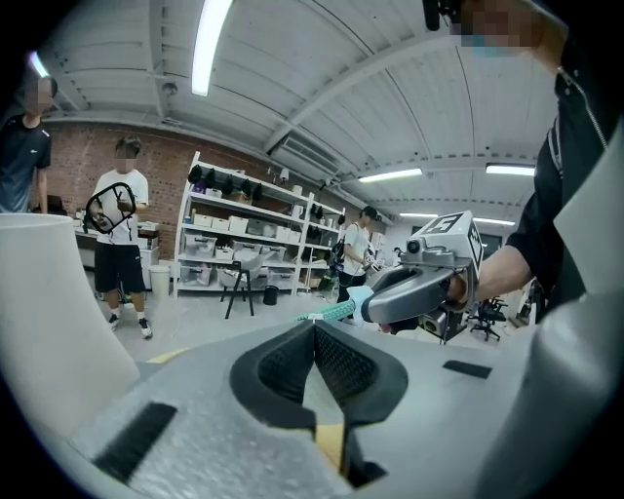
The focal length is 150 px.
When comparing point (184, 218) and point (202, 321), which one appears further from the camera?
point (184, 218)

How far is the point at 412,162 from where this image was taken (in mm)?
2234

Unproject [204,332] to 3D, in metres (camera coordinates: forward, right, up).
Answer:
(1.214, -1.134, -0.896)

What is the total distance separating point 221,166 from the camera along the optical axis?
7.395ft

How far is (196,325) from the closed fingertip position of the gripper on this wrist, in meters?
1.92

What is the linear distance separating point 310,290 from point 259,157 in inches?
121.00

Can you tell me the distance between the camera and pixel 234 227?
2.04 m

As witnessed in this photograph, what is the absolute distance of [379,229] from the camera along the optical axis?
592.9 cm

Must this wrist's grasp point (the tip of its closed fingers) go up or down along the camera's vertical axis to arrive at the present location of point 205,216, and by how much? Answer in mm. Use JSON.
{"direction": "up", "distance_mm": 475}

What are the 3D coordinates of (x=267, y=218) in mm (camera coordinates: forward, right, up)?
(2885, -904, 591)

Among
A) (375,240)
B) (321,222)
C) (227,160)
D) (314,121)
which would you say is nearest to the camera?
(314,121)

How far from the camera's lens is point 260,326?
165.7 cm

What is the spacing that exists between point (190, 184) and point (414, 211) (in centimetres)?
606.5

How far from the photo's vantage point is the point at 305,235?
9.385 feet

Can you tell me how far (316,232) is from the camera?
119.06 inches

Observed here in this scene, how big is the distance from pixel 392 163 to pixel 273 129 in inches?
94.09

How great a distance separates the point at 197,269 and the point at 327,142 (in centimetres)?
299.8

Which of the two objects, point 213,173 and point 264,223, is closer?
point 213,173

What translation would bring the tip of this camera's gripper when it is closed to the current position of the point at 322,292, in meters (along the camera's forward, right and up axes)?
(3.194, 0.223, -0.989)

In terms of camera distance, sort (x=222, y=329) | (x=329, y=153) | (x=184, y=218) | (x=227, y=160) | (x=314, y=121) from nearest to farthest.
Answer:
(x=222, y=329), (x=184, y=218), (x=314, y=121), (x=227, y=160), (x=329, y=153)

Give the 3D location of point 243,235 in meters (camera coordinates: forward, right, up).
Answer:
(2.120, -1.052, 0.191)

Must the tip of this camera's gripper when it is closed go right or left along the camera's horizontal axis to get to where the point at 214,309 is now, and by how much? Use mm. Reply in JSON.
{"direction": "left", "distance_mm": 1319}

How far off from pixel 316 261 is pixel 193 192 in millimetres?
2600

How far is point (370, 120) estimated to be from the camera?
163.3 cm

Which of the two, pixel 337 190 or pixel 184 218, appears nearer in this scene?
pixel 184 218

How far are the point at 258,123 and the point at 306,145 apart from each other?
0.94m

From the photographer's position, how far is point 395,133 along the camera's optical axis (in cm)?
173.4
